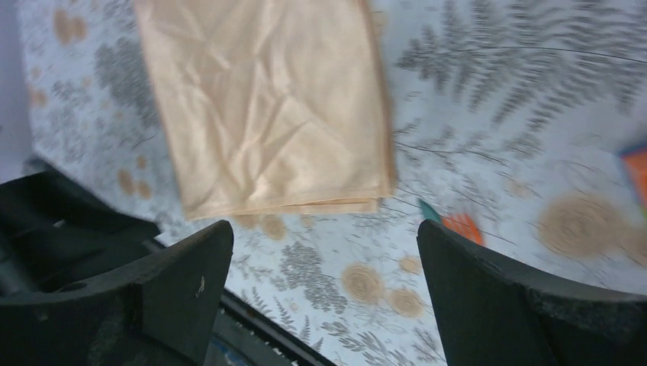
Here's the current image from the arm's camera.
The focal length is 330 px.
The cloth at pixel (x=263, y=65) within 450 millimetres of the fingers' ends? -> Yes
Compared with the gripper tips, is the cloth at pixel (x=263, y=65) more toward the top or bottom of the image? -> Top
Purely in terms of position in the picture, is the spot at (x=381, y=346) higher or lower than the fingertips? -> Lower
